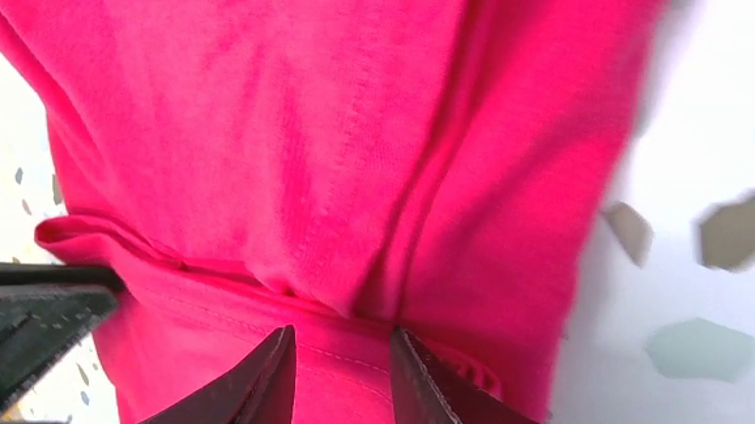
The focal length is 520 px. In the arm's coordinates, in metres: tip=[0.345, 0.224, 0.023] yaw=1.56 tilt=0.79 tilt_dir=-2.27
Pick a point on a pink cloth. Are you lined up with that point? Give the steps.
Pink cloth: pixel (346, 146)
Going straight down, the gripper lands at: (348, 336)
Gap right in the picture ≈ 0.003 m
Gap up in the picture ≈ 0.056 m
Picture right, in the arm's axes = (cos(yaw), sin(yaw)) = (cos(1.56), sin(1.56)) = (0.011, 1.000)
Picture up, in the arm's axes = (-sin(yaw), cos(yaw)) = (-1.000, 0.011)
Move = gap right × picture right + gap up × picture up = 0.003 × (0.011, 1.000) + 0.056 × (-1.000, 0.011) = (-0.056, 0.004) m
Target = tip + move = (0.345, 0.224) + (-0.056, 0.004) = (0.289, 0.228) m
Distance to move = √((-0.056)² + 0.004²) = 0.056 m
Lined up (within 0.02 m)? 0.056 ≥ 0.02, so no
